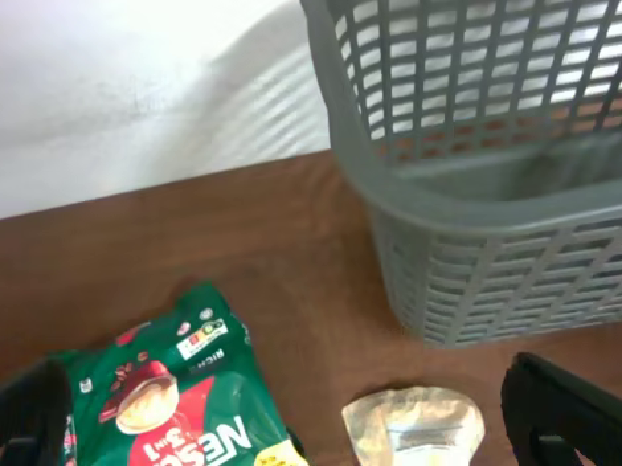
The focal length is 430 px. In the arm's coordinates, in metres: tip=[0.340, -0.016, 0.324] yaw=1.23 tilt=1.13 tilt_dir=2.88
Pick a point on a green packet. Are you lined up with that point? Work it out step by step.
Green packet: at (174, 408)
Going straight down, the gripper lands: below the picture
Offset right in the picture ≈ -0.145 m
Offset up in the picture ≈ 0.071 m
Picture right, in the arm's axes = (cos(yaw), sin(yaw)) = (cos(1.23), sin(1.23)) = (0.334, 0.942)
Picture up, in the arm's axes = (-sin(yaw), cos(yaw)) = (-0.942, 0.334)
Move = offset right × picture right + offset up × picture up = -0.145 × (0.334, 0.942) + 0.071 × (-0.942, 0.334) = (-0.115, -0.113) m
Target = tip + move = (0.340, -0.016) + (-0.115, -0.113) = (0.225, -0.129) m
Distance to move = √((-0.115)² + (-0.113)²) = 0.161 m
Lined up (within 0.02 m)? 0.161 ≥ 0.02, so no
